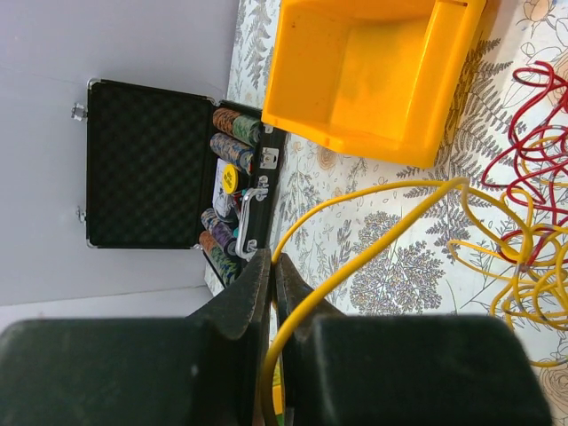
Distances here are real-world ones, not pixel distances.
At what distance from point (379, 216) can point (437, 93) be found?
12.5cm

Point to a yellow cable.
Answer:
(373, 257)

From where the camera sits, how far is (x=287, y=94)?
13.99 inches

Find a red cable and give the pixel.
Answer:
(532,133)

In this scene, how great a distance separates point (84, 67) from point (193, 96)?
177 mm

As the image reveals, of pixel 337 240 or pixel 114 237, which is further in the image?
pixel 114 237

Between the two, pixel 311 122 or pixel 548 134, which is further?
pixel 311 122

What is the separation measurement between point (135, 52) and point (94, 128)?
5.81 inches

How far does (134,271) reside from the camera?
733 mm

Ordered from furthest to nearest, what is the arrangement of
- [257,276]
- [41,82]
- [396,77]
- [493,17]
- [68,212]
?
[68,212] > [41,82] > [396,77] > [493,17] > [257,276]

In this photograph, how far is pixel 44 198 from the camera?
60.8 cm

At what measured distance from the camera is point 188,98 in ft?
2.02

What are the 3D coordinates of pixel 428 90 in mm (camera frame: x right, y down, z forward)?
(102, -84, 233)

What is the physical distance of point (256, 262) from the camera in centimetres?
12.3

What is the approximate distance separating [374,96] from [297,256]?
0.22 m

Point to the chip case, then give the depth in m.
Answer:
[151,169], 0.634 m

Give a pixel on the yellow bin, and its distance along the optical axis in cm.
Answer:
(373,71), 32.7 cm

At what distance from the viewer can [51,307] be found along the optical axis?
66.3 cm

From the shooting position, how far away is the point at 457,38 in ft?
0.72

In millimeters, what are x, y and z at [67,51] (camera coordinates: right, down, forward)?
(-332, -263, 547)

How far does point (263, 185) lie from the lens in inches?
18.80
